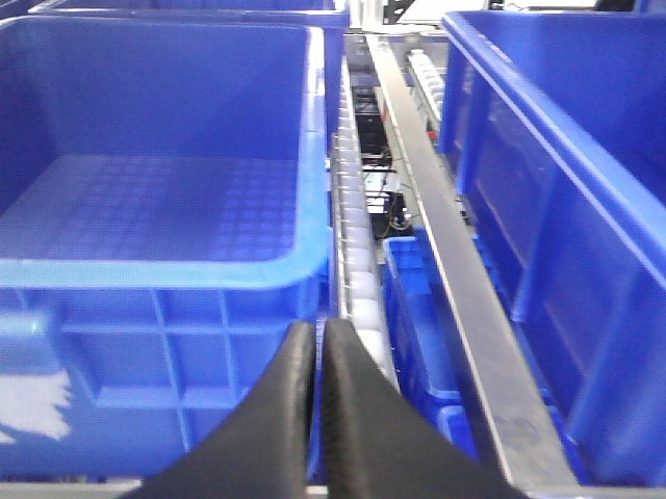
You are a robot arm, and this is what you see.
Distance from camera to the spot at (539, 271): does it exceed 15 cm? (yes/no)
Yes
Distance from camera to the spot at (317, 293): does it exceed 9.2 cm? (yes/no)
Yes
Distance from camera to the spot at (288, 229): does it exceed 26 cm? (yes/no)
Yes
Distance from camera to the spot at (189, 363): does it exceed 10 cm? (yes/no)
Yes
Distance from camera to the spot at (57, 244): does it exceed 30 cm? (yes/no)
Yes
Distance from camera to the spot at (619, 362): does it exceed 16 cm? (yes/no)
Yes
